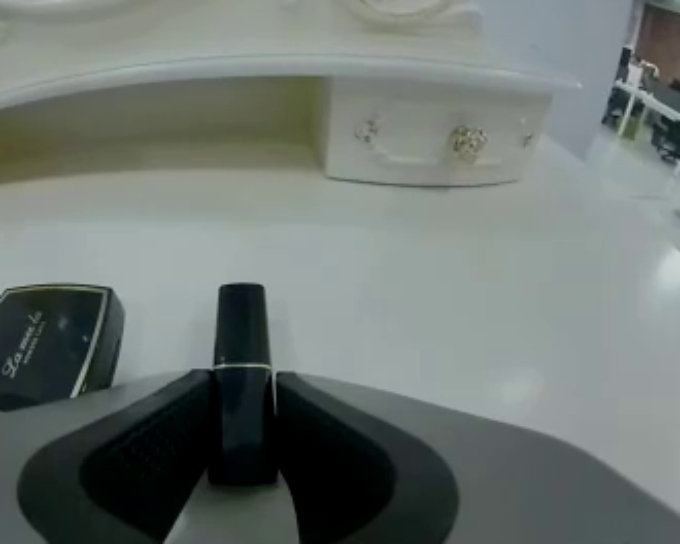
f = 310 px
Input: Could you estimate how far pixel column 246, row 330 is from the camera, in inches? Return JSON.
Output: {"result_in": 4.7}
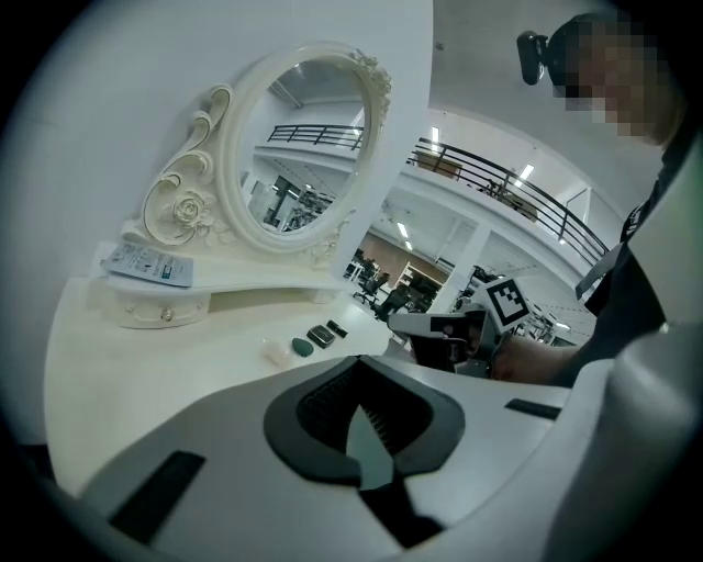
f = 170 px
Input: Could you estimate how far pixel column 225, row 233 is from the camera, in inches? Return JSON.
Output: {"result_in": 13.0}
